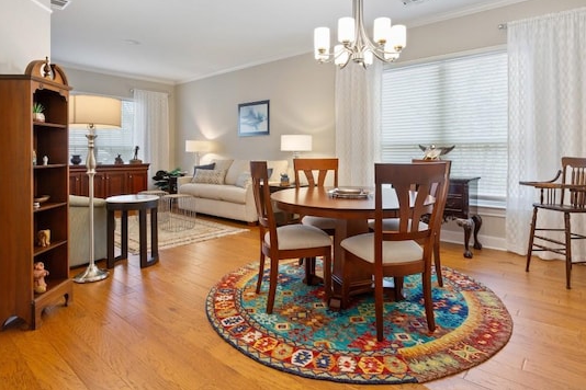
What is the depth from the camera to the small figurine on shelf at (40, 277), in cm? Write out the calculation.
Opposite edges: (40, 261), (40, 294)
True size across the line of sight ≈ 20.2 cm
Apparent size = 294 - 261 = 33 px
Focal length ≈ 350 px
Distance from the camera = focal length * true size / apparent size = 350 * 20.2 / 33 = 214.2 cm
